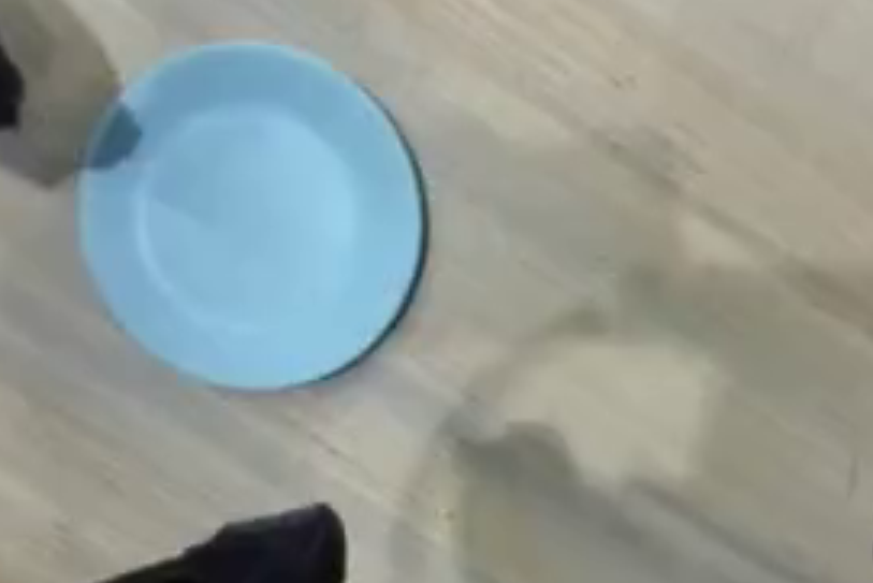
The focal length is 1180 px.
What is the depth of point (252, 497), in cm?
41.6
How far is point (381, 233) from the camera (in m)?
0.394
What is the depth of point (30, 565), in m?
0.421
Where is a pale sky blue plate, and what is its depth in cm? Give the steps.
Position in the image: (249, 178)
Edge pixels: (252, 46), (252, 388)
Span in pixels = 388 − 46 = 342 px
Actual span ≈ 11.2 cm
Depth = focal length × actual span ÷ span in pixels = 1180 × 11.2 ÷ 342 = 38.6 cm
